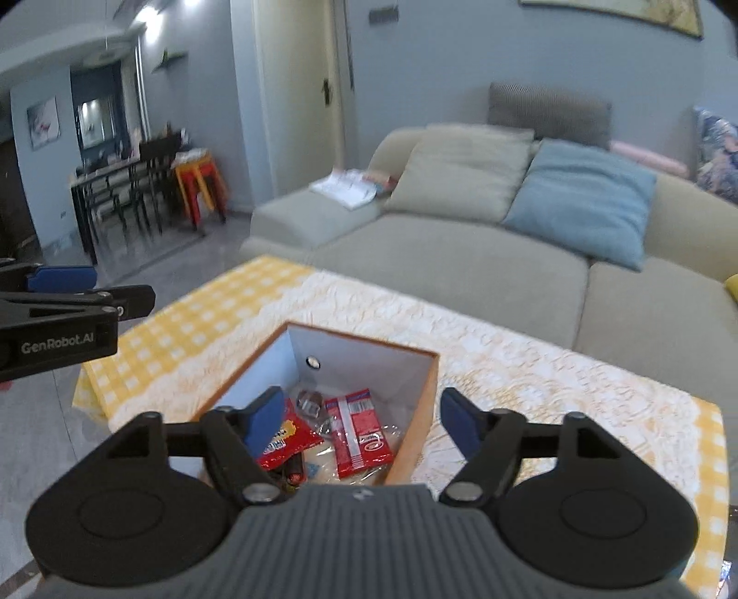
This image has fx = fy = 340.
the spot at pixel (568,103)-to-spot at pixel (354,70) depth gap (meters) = 0.509
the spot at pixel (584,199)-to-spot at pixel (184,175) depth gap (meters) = 1.394
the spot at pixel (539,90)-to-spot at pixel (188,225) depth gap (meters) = 1.636
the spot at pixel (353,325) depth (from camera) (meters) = 0.624
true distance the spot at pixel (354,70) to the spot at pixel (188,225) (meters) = 1.922
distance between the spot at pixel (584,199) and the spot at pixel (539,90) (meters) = 0.549
